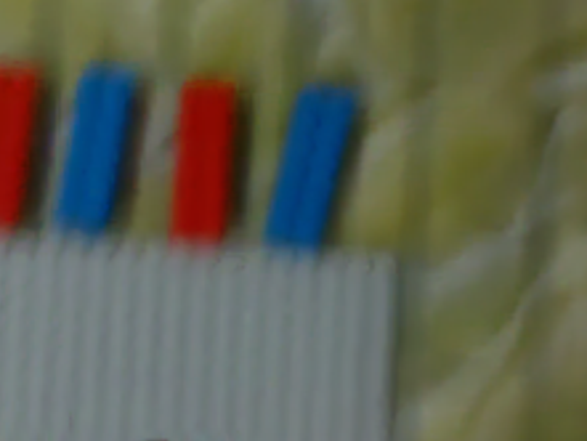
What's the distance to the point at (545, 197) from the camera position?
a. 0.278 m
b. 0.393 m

b

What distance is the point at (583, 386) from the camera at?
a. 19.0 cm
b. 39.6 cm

b

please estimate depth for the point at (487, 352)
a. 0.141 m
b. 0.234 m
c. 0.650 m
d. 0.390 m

d

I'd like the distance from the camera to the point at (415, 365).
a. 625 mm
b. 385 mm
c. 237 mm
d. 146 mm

b

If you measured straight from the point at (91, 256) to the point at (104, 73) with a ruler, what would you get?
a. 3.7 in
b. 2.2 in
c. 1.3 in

b

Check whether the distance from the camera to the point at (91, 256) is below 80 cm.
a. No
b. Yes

b

